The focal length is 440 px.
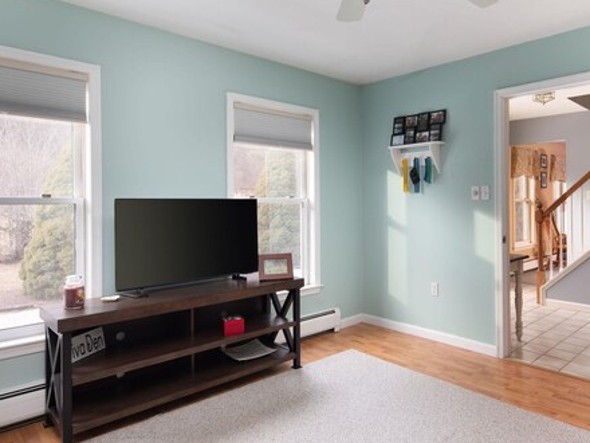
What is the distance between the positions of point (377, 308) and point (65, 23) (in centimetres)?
360

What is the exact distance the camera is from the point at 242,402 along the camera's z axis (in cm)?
273

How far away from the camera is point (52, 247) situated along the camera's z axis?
2.62m

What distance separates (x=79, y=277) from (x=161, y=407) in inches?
36.8

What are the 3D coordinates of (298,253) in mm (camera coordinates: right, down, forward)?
(28, 294, 4098)

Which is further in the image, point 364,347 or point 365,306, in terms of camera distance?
point 365,306

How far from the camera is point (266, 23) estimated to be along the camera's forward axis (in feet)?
9.62

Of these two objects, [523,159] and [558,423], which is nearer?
[558,423]

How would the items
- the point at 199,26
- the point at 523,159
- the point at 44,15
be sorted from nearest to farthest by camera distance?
1. the point at 44,15
2. the point at 199,26
3. the point at 523,159

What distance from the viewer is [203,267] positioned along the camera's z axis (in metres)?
2.92

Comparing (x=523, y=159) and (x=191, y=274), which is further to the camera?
(x=523, y=159)

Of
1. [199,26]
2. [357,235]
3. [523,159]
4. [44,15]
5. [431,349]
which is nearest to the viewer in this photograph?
[44,15]

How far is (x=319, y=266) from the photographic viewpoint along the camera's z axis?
13.5 feet

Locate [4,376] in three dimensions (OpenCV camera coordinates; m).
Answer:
(-1.61, 0.86, 2.39)

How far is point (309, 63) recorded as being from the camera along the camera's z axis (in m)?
3.81

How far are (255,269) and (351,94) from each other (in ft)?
7.38

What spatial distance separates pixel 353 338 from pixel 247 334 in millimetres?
1431

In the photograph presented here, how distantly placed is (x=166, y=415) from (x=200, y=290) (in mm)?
749

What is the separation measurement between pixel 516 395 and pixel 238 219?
7.12 ft

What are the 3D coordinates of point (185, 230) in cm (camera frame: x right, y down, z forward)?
(-71, 6, 282)

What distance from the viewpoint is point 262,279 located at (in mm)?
3185

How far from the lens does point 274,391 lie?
2.88 metres

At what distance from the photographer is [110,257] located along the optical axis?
2767 millimetres
